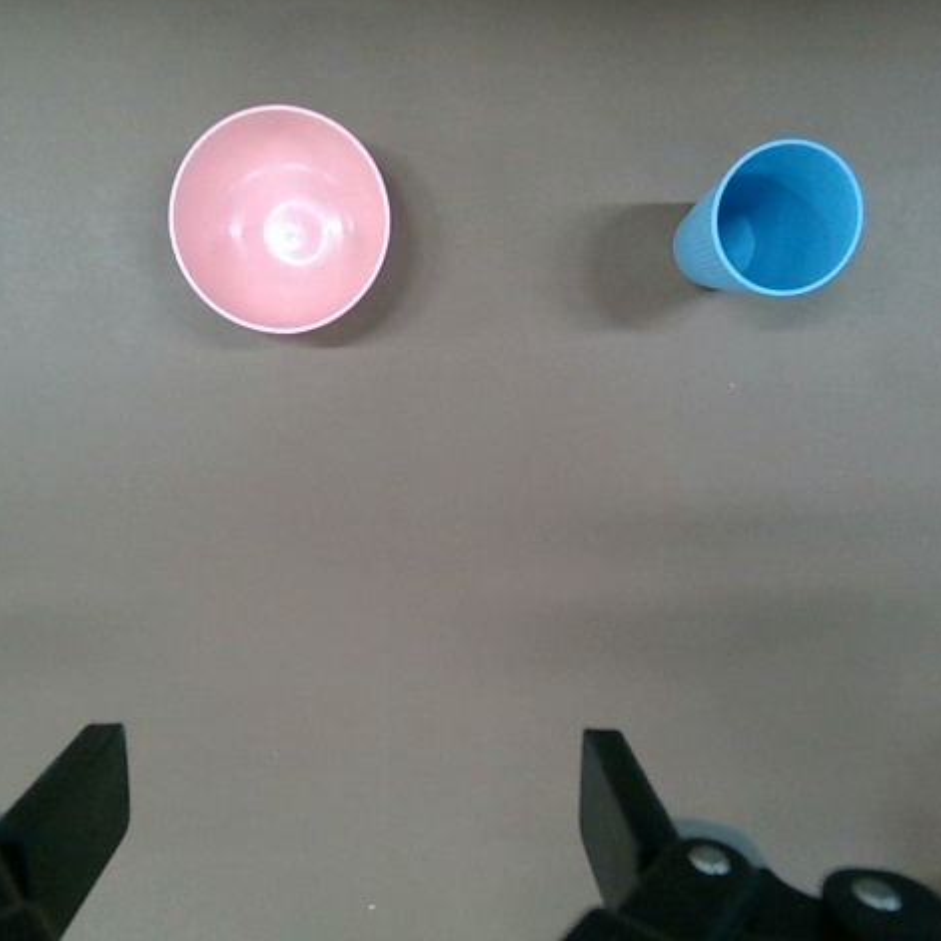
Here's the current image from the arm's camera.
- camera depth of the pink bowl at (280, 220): 0.509 m
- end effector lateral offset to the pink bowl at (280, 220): 0.073 m left
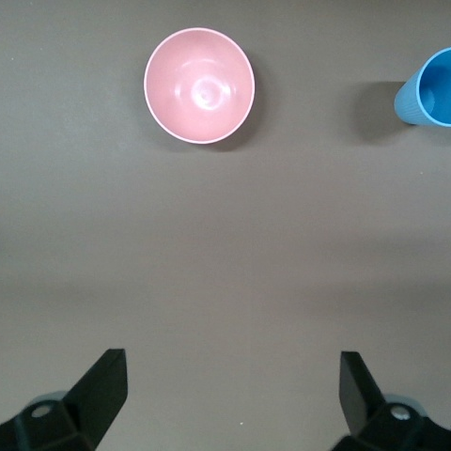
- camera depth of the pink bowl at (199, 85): 0.480 m
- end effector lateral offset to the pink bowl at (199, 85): 0.067 m left
